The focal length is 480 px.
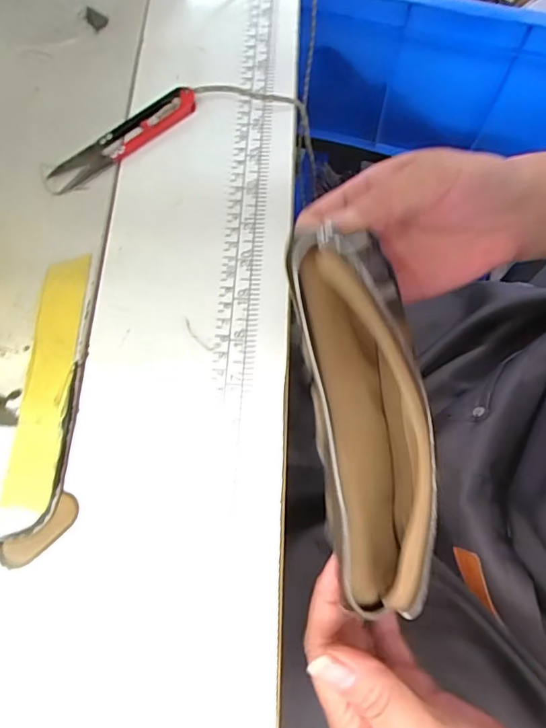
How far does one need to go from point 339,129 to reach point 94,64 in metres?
0.36

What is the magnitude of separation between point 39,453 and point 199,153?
0.20 metres

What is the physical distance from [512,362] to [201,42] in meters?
0.33

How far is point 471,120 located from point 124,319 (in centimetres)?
47.9

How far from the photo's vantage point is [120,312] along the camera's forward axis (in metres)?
0.27

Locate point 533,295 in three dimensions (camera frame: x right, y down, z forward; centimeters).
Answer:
(21.8, -5.7, 39.8)

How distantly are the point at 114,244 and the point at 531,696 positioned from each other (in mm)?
403

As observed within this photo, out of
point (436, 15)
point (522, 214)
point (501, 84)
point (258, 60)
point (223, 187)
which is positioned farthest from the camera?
point (501, 84)

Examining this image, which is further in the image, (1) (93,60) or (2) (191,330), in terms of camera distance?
(1) (93,60)

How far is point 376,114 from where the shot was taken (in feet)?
1.91

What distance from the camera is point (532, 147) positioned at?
54.3 cm

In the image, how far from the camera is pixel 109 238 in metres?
0.28

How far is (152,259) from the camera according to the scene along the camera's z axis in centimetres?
28.3

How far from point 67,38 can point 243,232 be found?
20.1 centimetres

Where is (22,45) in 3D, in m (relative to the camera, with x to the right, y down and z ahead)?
(-0.173, -0.220, 0.330)

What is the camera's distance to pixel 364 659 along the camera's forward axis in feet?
0.65

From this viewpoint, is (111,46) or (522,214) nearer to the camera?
(522,214)

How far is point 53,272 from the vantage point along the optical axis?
0.917 ft

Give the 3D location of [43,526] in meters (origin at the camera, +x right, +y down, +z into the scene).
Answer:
(-0.114, 0.081, 0.237)

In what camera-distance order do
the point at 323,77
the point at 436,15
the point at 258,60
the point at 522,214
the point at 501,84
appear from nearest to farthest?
the point at 522,214 < the point at 258,60 < the point at 436,15 < the point at 501,84 < the point at 323,77

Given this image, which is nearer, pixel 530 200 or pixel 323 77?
pixel 530 200

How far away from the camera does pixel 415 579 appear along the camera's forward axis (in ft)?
0.66

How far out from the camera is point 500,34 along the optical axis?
0.45 meters
